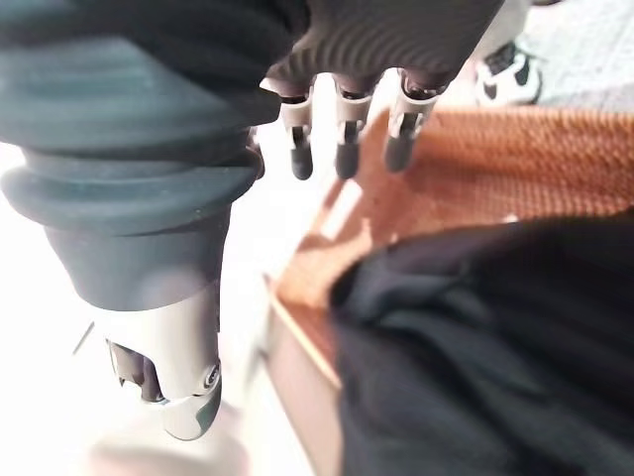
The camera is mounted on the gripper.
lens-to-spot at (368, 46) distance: 9 centimeters
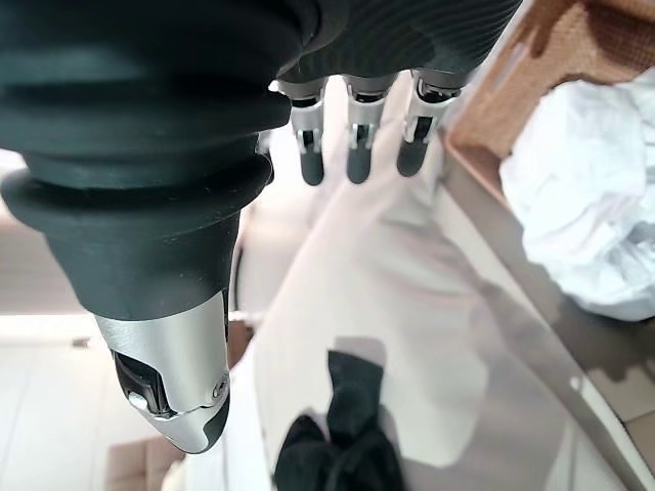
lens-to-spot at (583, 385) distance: 39 centimeters
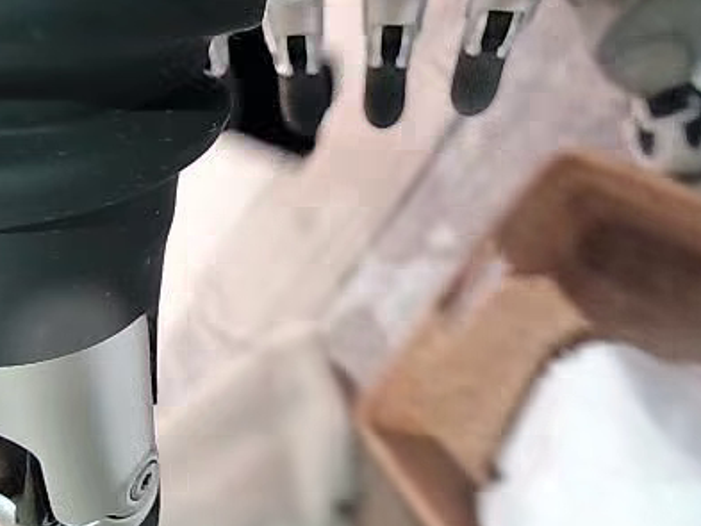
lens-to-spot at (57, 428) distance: 7 centimeters
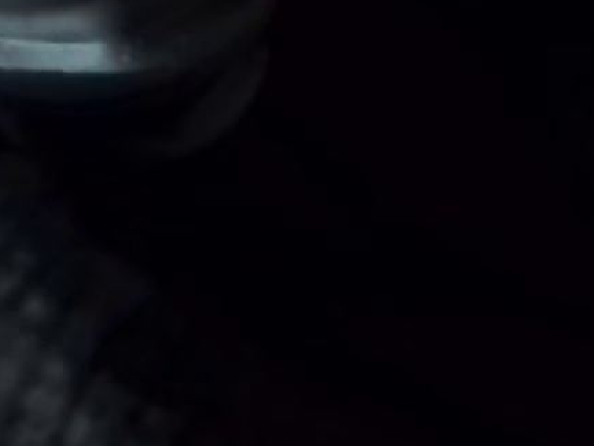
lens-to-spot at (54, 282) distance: 5 centimeters
